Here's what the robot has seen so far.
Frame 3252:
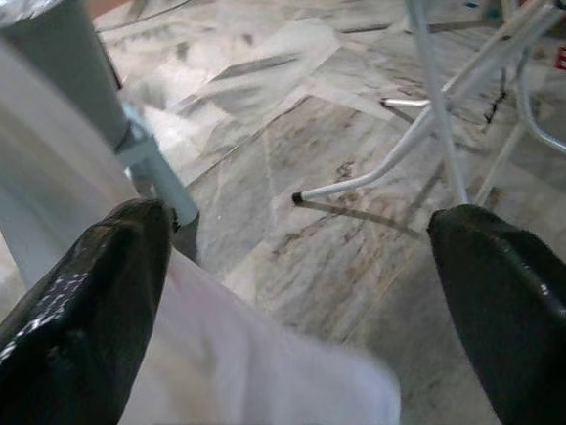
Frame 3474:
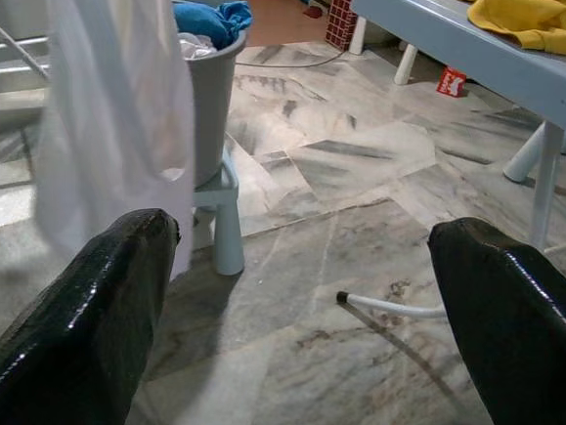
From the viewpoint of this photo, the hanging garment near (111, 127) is 1.0 feet away.
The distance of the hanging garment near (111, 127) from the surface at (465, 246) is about 0.9 feet.
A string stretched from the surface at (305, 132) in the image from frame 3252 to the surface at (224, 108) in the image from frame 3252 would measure 1.0 feet.
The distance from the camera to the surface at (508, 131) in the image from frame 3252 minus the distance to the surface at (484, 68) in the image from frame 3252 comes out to 1.7 feet.
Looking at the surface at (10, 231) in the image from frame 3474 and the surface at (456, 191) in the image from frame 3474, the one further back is the surface at (456, 191) in the image from frame 3474.
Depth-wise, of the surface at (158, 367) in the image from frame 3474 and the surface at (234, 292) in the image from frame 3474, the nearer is the surface at (158, 367) in the image from frame 3474.
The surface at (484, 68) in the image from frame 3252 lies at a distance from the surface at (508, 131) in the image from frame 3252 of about 2.0 feet.
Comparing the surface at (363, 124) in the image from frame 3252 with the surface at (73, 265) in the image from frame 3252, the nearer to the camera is the surface at (73, 265) in the image from frame 3252.
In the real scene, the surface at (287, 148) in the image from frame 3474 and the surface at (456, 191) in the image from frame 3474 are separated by 2.0 feet, point to point.
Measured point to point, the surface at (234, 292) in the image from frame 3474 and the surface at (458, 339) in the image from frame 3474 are 3.0 feet apart.
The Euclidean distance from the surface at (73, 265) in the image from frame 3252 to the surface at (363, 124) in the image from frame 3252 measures 4.0 feet.
